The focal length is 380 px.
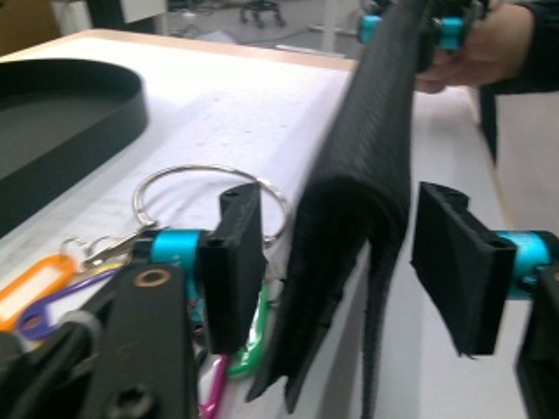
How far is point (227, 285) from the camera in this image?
0.260ft

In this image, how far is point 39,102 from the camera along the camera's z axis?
0.355 m

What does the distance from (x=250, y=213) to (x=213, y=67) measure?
0.401 meters

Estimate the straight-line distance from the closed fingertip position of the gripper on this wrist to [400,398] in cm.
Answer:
7.9

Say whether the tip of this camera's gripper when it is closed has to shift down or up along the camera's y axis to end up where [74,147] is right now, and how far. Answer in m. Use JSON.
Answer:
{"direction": "up", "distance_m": 0.046}

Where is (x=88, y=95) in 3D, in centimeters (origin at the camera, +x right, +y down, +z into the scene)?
(-17.7, -10.7, 36.4)

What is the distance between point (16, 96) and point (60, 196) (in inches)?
6.87

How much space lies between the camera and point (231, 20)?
10.859 ft

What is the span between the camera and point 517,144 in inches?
64.60

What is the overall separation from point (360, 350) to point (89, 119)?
29.2 cm

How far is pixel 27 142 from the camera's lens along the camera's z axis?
0.297m

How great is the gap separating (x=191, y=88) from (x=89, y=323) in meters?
0.362

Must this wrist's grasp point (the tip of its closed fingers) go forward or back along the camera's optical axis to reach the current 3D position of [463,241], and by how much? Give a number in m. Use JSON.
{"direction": "back", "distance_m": 0.039}

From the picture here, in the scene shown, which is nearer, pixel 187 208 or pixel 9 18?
pixel 187 208

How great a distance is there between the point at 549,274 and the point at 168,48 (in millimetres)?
530

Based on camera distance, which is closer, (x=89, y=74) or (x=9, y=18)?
(x=89, y=74)

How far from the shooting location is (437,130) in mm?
333

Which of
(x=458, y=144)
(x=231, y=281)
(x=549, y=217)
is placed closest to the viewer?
(x=231, y=281)

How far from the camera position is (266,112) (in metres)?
0.350

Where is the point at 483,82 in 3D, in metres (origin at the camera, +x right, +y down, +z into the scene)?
(0.181, -0.112, 0.323)

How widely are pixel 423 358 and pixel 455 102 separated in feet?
1.041

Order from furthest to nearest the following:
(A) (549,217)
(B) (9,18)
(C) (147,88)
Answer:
(B) (9,18) > (A) (549,217) > (C) (147,88)

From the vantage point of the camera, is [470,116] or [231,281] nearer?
[231,281]

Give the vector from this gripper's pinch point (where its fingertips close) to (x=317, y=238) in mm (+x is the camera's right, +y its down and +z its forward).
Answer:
(-10, -2, -39)

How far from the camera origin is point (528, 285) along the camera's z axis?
0.071m

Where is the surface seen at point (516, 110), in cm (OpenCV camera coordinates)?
(126.9, -53.0, 193.7)

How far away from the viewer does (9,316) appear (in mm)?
170
